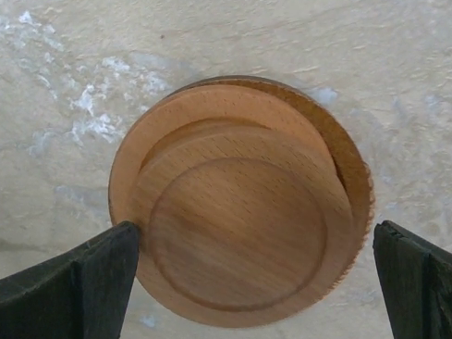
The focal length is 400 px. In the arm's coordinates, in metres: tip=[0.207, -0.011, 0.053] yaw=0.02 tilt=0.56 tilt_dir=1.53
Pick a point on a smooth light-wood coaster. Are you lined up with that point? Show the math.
Smooth light-wood coaster: pixel (239, 207)
Where the gripper would land: (255, 225)
Gap right in the picture ≈ -0.006 m
Gap up in the picture ≈ 0.007 m
Picture right, in the arm's axes = (cos(yaw), sin(yaw)) = (cos(0.02), sin(0.02)) = (1.000, 0.020)
Picture up, in the arm's axes = (-sin(yaw), cos(yaw)) = (-0.020, 1.000)
Move = gap right · picture right + gap up · picture up = -0.006 · (1.000, 0.020) + 0.007 · (-0.020, 1.000) = (-0.006, 0.007) m
Goal = tip + move = (0.207, -0.011) + (-0.006, 0.007) = (0.201, -0.004) m
Distance to move = √((-0.006)² + 0.007²) = 0.009 m
Lined up (within 0.02 m)? 0.009 < 0.02, so yes
